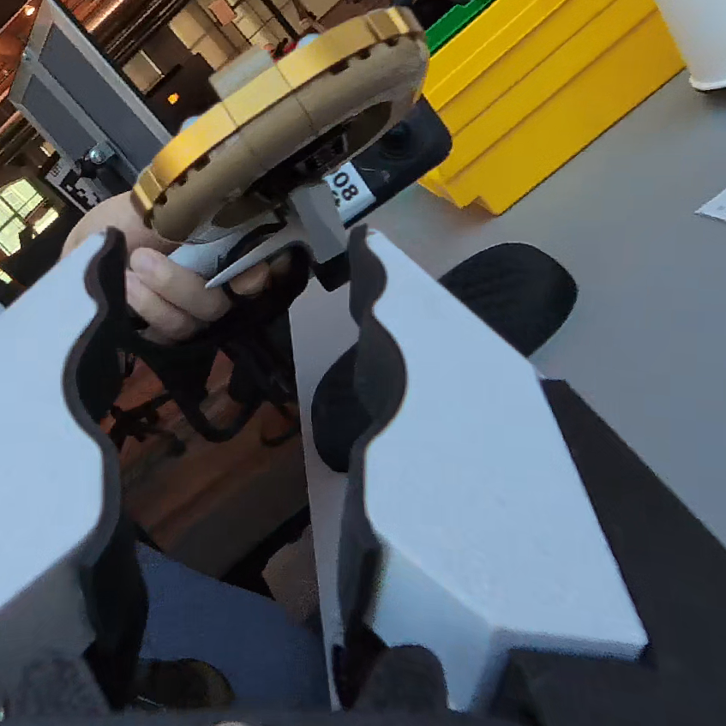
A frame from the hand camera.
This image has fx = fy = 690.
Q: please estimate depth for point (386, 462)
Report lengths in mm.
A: Around 83 mm.
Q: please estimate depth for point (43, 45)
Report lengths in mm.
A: Around 717 mm.
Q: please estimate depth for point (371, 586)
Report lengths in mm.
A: Around 77 mm.
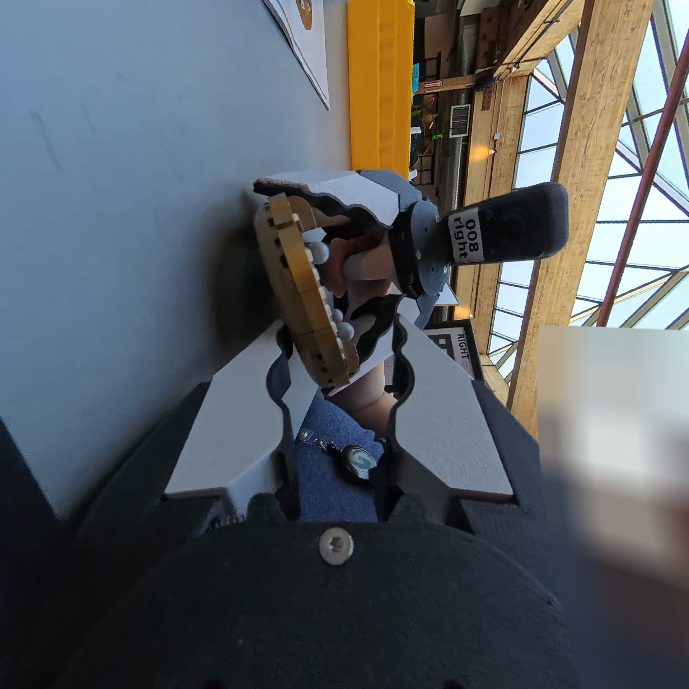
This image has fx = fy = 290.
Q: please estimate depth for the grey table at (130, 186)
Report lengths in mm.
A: Around 81 mm.
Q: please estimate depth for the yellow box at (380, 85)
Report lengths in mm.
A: Around 476 mm.
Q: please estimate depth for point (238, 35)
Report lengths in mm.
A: Around 136 mm.
